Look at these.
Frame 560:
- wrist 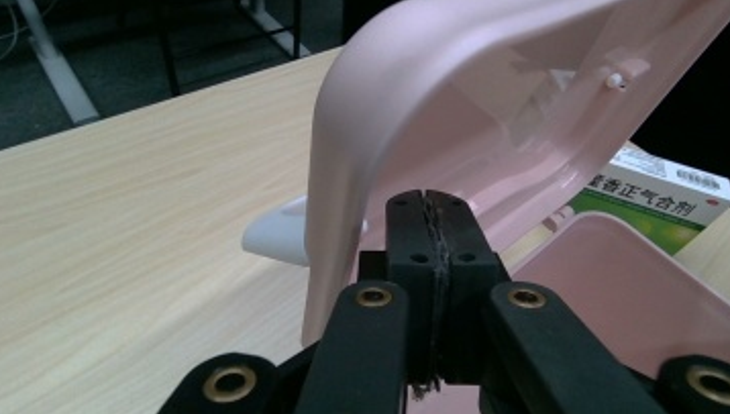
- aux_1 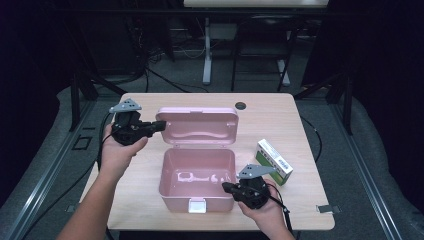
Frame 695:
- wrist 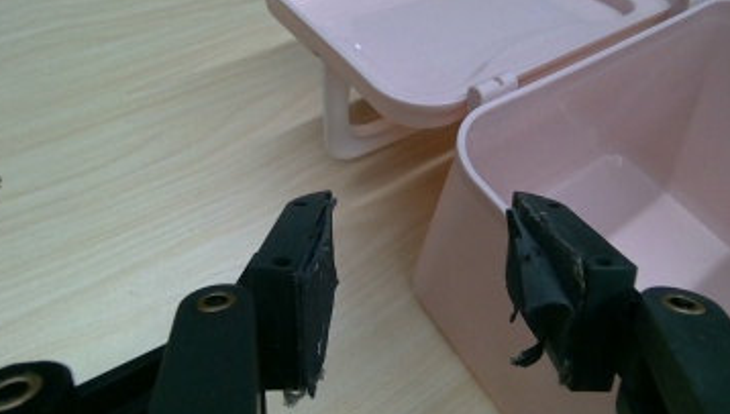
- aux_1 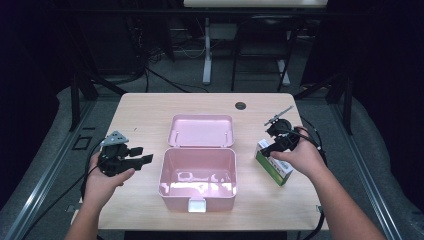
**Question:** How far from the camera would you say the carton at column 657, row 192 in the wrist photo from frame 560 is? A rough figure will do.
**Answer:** 37 centimeters, roughly.

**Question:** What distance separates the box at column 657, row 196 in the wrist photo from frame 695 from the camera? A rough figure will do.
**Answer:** About 31 centimeters from the camera.

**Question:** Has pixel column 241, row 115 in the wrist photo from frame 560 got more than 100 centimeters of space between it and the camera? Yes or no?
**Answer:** No.

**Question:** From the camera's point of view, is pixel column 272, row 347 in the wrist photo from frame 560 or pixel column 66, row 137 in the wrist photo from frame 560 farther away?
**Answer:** The more distant is pixel column 66, row 137 in the wrist photo from frame 560.

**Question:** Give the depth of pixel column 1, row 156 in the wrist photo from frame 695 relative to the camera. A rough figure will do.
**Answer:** About 29 centimeters.

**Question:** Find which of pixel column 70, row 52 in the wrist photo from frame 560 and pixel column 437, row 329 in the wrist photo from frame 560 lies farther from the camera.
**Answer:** My answer is pixel column 70, row 52 in the wrist photo from frame 560.

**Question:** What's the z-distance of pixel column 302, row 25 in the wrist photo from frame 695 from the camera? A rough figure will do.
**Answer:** Looks like 22 centimeters.

